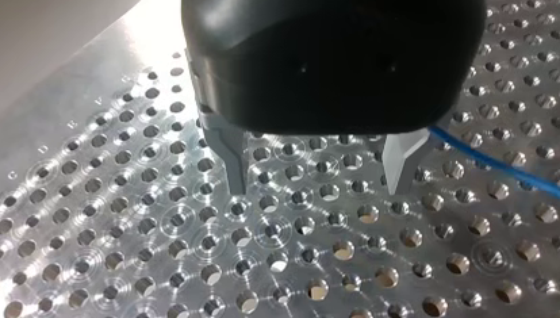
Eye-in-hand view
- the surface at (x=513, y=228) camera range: 17cm
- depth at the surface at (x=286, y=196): 19cm
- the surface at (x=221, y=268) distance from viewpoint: 17cm
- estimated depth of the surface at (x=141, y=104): 23cm
